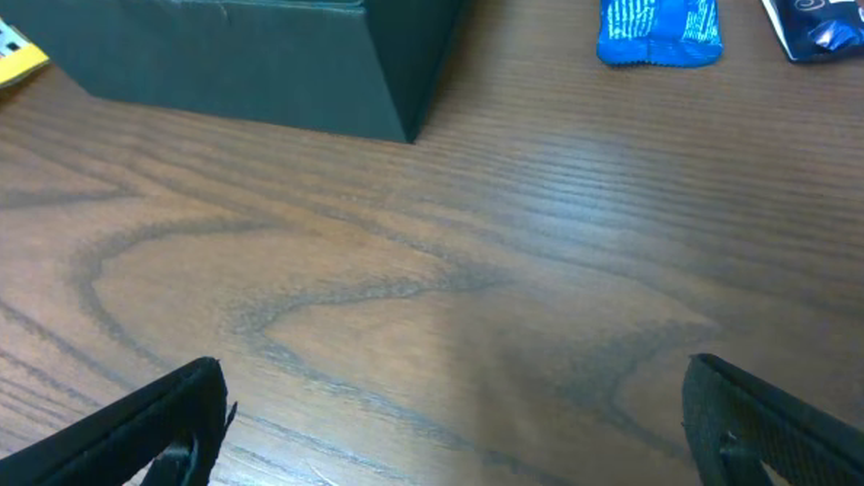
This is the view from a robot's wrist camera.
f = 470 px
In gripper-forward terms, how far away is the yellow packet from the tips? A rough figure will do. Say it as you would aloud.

Nine inches.

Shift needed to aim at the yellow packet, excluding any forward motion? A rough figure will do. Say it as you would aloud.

Left: eleven inches, then up: two inches.

